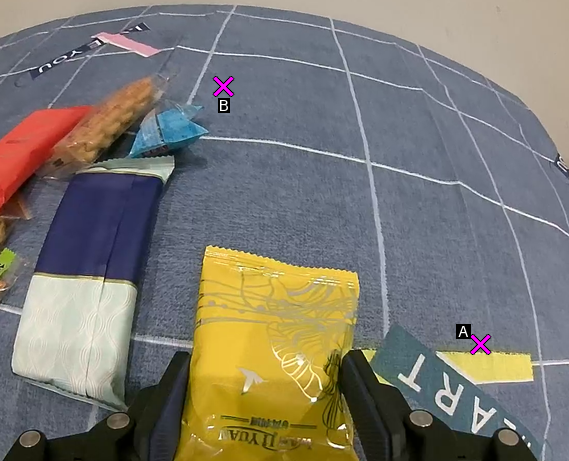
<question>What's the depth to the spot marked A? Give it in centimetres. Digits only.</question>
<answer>14.4</answer>
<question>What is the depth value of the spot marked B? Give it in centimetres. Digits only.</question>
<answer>22.5</answer>
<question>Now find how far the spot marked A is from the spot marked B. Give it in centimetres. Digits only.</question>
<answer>24.5</answer>
